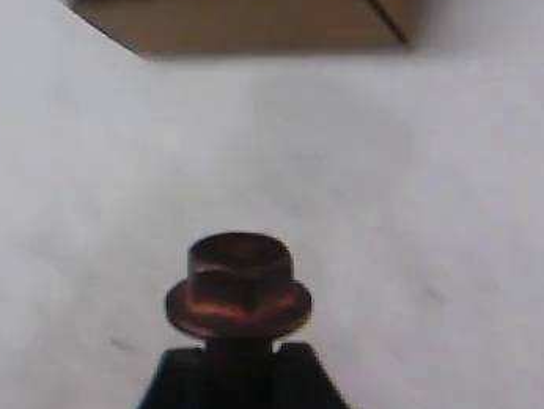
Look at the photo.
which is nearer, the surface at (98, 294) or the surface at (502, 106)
The surface at (502, 106)
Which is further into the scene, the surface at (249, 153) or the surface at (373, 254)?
The surface at (249, 153)
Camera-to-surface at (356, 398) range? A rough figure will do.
298 mm
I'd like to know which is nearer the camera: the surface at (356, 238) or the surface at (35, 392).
The surface at (356, 238)
